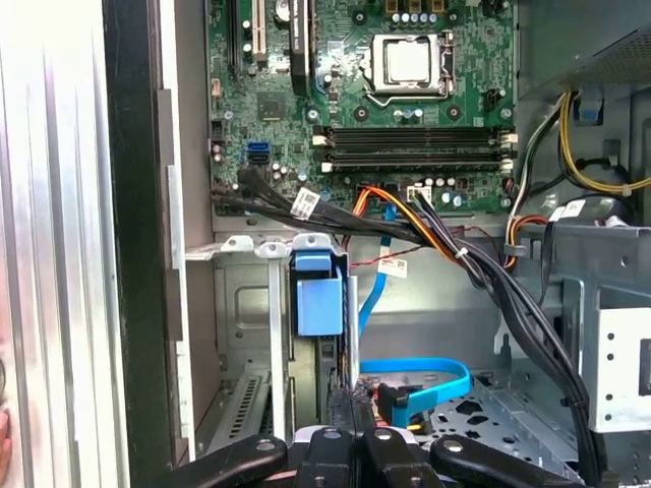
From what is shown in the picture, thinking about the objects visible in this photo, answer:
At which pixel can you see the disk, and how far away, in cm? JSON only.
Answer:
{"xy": [317, 296], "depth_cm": 18.8}

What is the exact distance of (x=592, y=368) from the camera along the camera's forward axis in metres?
0.195

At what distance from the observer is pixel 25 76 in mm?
324

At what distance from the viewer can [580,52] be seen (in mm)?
257

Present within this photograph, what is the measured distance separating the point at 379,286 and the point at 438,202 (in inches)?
3.61

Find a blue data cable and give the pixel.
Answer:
[417,364]

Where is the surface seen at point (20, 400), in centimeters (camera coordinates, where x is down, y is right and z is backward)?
(13.0, -26.2, -34.4)

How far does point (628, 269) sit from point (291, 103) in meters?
0.249

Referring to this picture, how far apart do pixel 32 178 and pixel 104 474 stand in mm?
263

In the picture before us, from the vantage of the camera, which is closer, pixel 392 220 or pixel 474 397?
pixel 392 220

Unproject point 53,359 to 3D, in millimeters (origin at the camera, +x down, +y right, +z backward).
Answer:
(94, -232, -342)

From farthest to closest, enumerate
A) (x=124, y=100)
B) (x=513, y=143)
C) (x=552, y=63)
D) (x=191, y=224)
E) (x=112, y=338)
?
(x=112, y=338) → (x=513, y=143) → (x=552, y=63) → (x=191, y=224) → (x=124, y=100)

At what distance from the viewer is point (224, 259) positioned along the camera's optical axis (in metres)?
0.338

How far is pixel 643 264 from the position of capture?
20.3 centimetres

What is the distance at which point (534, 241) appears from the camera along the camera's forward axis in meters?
0.294

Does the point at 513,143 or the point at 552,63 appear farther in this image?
the point at 513,143

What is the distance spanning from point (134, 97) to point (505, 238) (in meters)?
0.294

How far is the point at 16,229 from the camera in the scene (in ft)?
1.090

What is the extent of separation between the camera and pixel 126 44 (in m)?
0.160
